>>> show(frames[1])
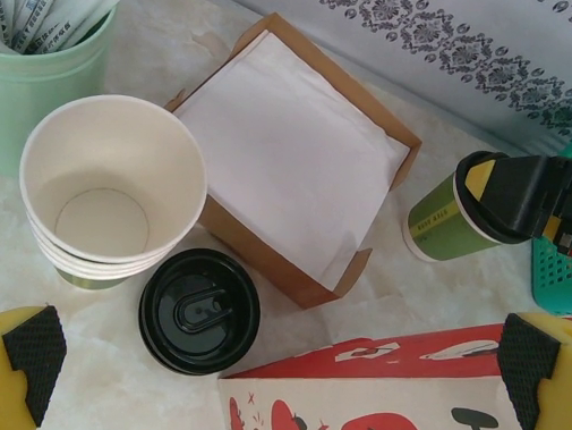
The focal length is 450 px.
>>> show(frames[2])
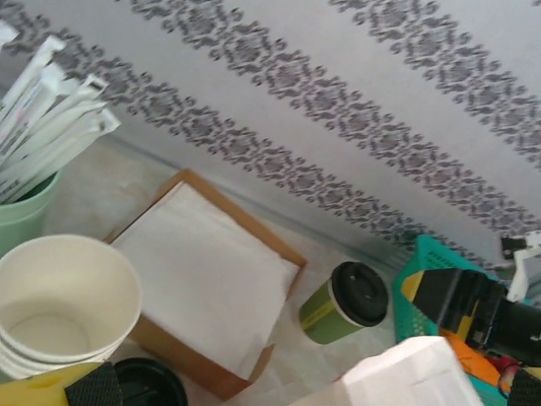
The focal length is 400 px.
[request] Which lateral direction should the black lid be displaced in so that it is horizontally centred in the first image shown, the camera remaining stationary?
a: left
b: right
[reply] b
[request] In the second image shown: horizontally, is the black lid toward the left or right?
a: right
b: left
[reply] a
